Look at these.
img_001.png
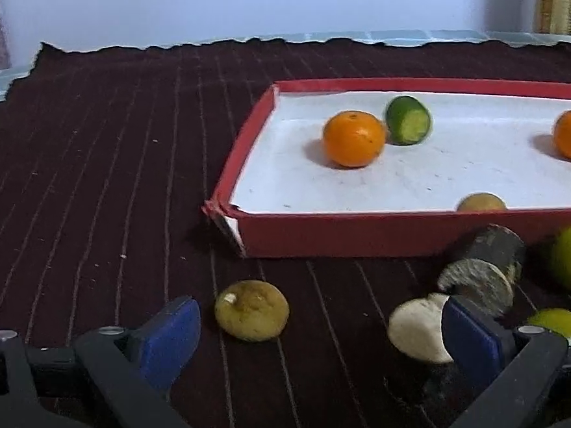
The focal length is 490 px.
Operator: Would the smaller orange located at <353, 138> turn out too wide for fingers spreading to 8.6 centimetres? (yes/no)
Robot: No
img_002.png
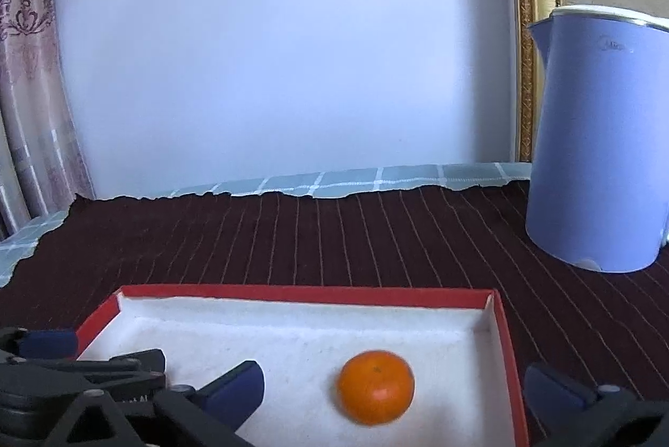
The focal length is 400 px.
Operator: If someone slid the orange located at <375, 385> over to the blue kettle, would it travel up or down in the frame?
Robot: Up
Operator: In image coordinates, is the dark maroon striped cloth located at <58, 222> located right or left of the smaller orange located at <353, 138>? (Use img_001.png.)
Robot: Left
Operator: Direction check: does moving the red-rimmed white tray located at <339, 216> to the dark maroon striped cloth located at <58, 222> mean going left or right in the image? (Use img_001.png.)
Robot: Left
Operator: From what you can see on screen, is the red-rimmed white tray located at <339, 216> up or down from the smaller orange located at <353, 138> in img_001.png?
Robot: Down
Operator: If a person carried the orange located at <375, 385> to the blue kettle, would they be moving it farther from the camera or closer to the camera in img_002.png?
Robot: Farther
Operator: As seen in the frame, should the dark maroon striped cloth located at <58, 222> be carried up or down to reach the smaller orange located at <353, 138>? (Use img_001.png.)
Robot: Up
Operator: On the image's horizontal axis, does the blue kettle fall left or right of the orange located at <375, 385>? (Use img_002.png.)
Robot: Right
